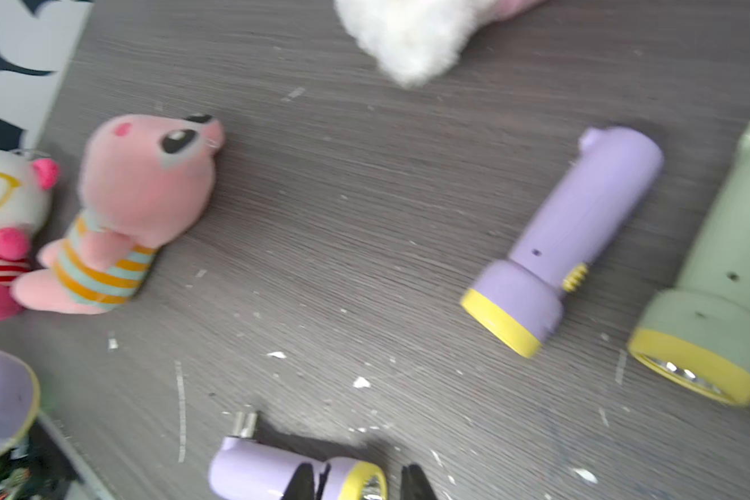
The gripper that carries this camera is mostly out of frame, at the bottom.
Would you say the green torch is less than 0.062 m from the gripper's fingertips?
No

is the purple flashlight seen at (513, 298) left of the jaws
No

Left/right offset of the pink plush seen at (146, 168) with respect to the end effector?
Left 0.172 m

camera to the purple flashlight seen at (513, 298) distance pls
About 0.193 m

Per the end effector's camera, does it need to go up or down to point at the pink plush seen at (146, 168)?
Up

